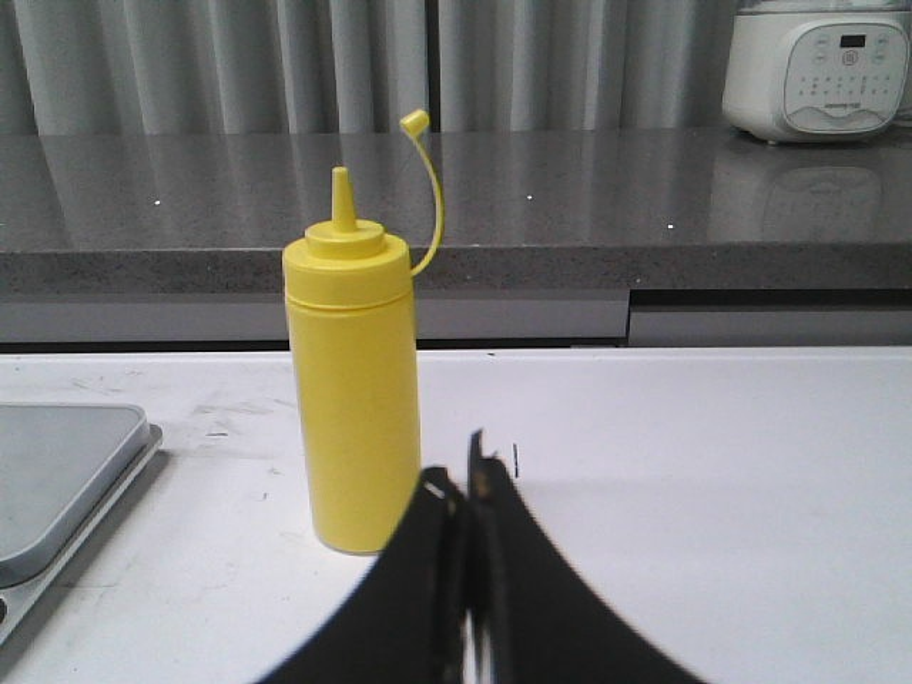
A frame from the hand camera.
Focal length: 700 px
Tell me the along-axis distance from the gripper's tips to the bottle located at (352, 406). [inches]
8.1 inches
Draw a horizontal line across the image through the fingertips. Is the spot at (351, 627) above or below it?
Below
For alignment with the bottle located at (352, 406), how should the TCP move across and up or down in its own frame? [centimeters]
Left by 5.3 centimeters, down by 8.5 centimeters
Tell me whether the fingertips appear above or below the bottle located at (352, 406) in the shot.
Below
